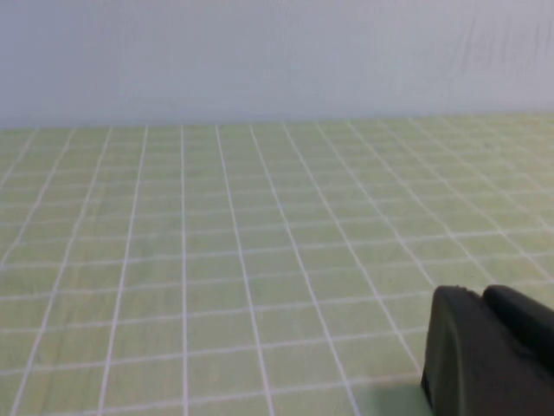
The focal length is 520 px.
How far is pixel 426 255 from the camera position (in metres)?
0.46

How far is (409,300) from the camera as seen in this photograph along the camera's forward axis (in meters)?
0.40

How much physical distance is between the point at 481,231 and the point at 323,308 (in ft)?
0.65

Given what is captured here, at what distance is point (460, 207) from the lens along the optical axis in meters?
0.54

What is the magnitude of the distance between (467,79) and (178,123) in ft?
1.41

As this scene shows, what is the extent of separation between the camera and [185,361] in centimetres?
34.4

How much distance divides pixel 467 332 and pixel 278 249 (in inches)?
14.88

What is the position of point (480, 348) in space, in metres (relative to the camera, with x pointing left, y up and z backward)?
(-0.033, -0.021, -0.085)

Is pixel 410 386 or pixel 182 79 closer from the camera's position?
pixel 410 386

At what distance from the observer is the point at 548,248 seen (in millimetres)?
471

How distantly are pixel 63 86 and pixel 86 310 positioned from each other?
16.61 inches

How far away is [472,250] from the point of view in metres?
0.47

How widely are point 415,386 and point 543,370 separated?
265 millimetres

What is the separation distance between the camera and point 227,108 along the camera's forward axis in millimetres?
753

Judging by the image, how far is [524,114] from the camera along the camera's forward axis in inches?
32.06

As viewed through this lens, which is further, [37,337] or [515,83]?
[515,83]

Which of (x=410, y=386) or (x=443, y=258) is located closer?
(x=410, y=386)

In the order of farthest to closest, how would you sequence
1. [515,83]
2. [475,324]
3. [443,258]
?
[515,83]
[443,258]
[475,324]

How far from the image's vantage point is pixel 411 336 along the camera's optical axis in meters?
0.37

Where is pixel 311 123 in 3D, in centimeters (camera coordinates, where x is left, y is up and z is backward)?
(-5.5, 13.6, -77.4)

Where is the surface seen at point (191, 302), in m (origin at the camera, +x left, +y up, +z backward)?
(0.063, -0.067, -0.400)

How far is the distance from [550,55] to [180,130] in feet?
1.81

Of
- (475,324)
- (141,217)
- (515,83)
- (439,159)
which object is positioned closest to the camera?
(475,324)
